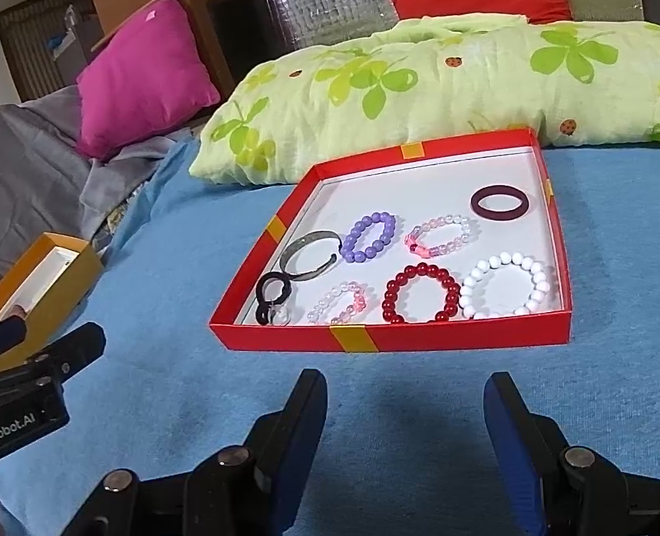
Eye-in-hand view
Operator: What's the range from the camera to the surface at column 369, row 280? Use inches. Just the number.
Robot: 12.8
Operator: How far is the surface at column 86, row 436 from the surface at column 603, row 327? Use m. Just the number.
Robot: 0.444
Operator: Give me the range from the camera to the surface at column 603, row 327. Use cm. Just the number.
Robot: 21.0
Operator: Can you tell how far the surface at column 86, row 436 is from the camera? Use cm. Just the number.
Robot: 31.8
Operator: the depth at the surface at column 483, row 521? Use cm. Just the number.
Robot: 15.9
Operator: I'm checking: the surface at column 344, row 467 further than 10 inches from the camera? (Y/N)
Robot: N
